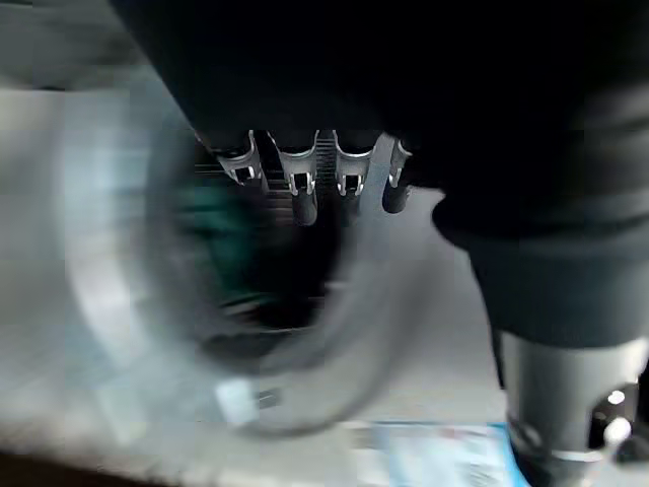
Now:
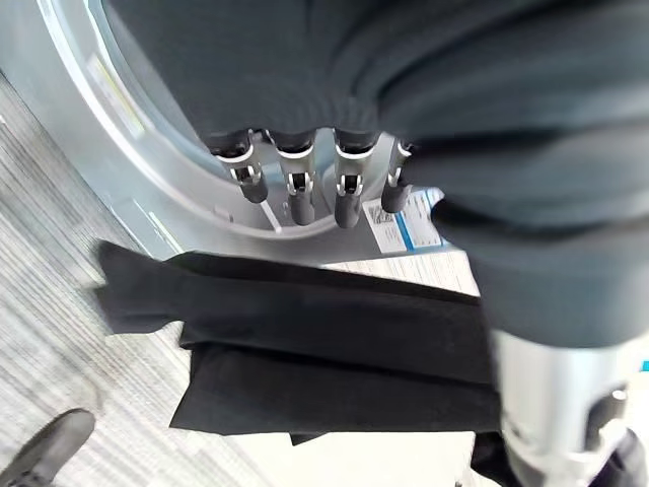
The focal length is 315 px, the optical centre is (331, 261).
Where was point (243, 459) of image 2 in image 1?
out of view
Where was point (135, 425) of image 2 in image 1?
out of view
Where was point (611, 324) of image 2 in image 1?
on the gripper
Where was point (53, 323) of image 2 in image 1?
out of view
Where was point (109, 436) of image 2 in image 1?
out of view
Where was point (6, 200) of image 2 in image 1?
out of view
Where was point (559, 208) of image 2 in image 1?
on the gripper
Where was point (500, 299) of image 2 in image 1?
on the gripper
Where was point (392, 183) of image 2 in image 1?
on the gripper
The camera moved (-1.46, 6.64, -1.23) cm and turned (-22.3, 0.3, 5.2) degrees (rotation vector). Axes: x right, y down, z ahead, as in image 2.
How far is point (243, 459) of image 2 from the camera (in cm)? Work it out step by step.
Same point in image 1: out of view, so can't triangulate
Depth ~ 76.5 cm
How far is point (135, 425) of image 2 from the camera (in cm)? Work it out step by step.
Same point in image 1: out of view, so can't triangulate
Depth ~ 58.7 cm
